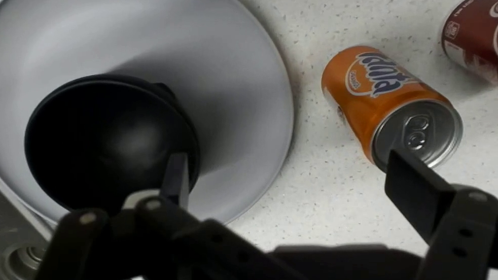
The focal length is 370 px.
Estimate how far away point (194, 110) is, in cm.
31.6
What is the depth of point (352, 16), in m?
0.287
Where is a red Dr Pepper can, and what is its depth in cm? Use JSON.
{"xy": [490, 28], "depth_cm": 24.3}
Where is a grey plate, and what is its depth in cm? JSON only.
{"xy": [107, 13], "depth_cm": 27.6}
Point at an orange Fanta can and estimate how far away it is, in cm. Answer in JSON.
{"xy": [398, 114], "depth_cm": 21.3}
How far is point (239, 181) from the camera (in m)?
0.347
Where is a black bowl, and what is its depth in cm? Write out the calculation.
Pixel: (109, 125)
Endpoints: (30, 168), (188, 116)
Size in pixels = √((188 - 30)² + (168 - 116)²) = 166 px
Physical size ≈ 11.8 cm
Distance from the camera = focal length · physical size / size in pixels = 370 · 11.8 / 166 = 26.3 cm
